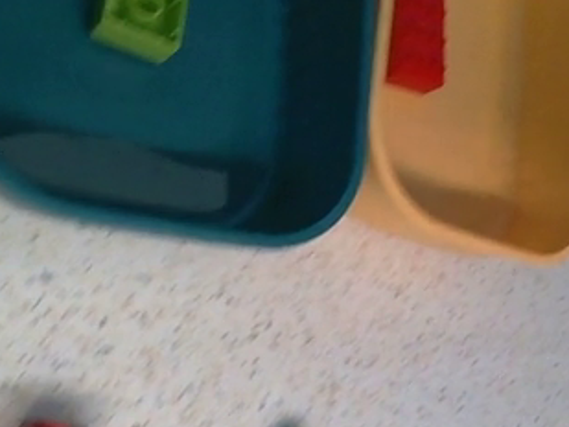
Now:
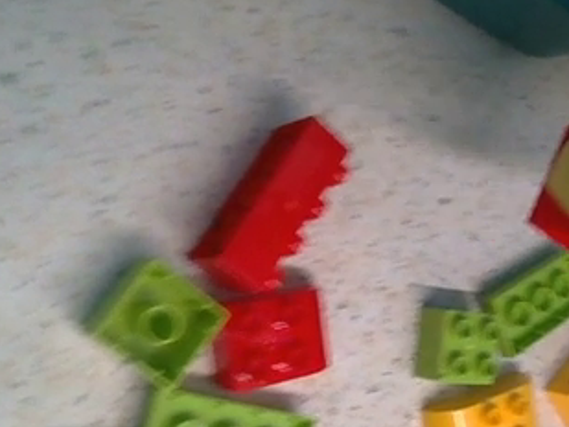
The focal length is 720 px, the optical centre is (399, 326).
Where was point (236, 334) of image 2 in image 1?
out of view
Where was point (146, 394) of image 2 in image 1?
out of view
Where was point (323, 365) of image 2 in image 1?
out of view
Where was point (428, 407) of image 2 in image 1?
out of view
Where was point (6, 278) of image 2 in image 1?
out of view
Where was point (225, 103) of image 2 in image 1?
out of view
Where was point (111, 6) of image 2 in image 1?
out of view
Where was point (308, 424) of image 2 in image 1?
out of view
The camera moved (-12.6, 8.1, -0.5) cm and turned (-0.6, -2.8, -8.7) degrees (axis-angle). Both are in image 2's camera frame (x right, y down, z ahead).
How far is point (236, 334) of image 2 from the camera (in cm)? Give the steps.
Same point in image 1: out of view, so can't triangulate
Depth by eye ≈ 25.0 cm
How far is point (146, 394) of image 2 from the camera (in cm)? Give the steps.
Same point in image 1: out of view, so can't triangulate
Depth by eye ≈ 25.2 cm
